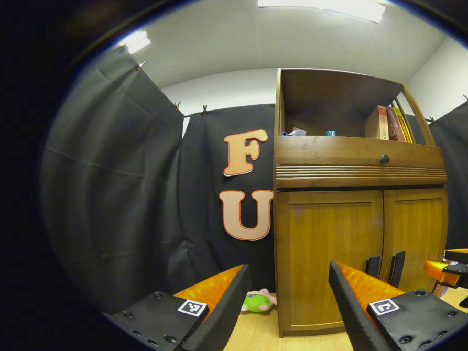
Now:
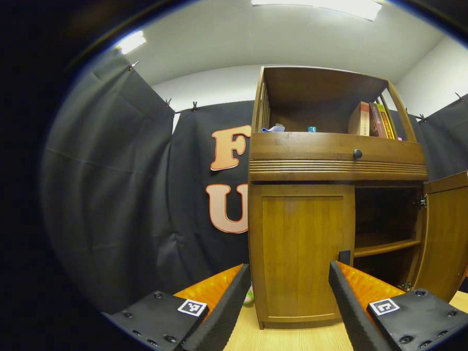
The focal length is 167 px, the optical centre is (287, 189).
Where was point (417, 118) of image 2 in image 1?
[428, 120]
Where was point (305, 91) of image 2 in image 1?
[321, 94]
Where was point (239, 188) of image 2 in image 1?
[254, 194]
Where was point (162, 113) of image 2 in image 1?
[171, 117]
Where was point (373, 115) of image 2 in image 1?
[390, 119]
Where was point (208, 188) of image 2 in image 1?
[221, 194]
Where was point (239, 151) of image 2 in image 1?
[253, 156]
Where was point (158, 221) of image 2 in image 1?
[168, 228]
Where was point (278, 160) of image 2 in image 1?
[305, 165]
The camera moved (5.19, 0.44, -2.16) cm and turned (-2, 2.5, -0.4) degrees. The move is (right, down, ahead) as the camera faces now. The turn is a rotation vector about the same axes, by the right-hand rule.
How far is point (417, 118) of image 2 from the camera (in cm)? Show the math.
In image 1: (428, 120)
Lens distortion: too large to triangulate
Depth by eye ≈ 98.6 cm
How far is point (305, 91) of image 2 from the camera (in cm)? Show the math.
In image 1: (321, 94)
Lens distortion: too large to triangulate
Depth by eye ≈ 70.9 cm
